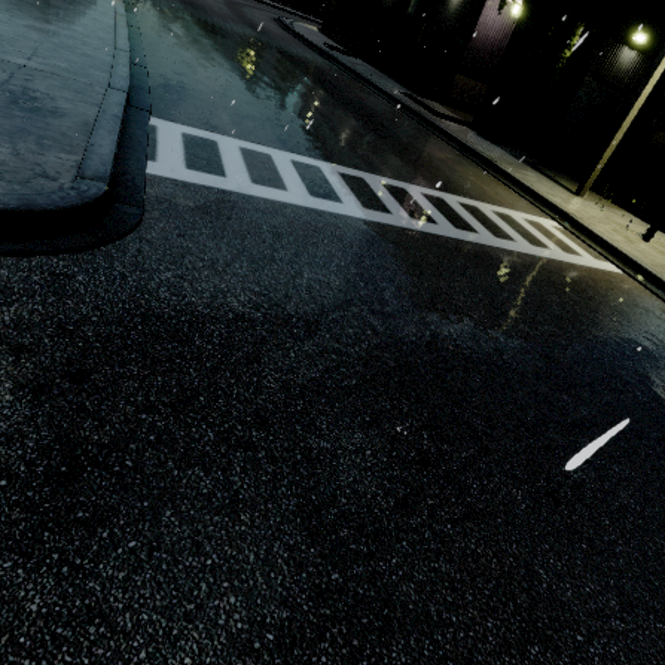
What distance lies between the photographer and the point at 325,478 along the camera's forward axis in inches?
140

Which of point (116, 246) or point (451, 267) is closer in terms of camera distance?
point (116, 246)

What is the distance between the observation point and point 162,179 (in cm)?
702

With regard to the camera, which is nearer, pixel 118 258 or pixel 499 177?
pixel 118 258

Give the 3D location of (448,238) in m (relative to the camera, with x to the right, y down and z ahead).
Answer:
(2.23, -1.79, 8.99)

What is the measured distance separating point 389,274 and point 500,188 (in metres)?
9.49

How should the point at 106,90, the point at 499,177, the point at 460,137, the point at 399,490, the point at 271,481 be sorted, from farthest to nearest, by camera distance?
the point at 460,137
the point at 499,177
the point at 106,90
the point at 399,490
the point at 271,481

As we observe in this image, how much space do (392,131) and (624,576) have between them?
1529 centimetres

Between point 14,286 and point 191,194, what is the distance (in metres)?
3.21

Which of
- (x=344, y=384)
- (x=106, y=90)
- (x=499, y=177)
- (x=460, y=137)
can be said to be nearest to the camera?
(x=344, y=384)

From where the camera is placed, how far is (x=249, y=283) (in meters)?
5.45

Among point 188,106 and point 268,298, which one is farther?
point 188,106

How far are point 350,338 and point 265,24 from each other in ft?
119

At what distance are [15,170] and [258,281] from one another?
2.83 m

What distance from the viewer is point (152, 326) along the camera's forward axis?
14.3ft

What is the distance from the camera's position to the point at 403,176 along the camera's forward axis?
11727 mm

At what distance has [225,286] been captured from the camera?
17.2 ft

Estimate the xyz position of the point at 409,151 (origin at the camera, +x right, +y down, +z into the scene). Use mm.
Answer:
(2393, -5551, 14511)

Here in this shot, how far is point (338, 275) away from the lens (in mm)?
6299

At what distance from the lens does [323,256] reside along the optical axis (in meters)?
6.63

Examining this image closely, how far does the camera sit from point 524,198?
14.3 m

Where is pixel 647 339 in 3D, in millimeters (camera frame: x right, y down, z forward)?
(5489, 124, 8046)

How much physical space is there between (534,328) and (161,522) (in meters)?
5.84
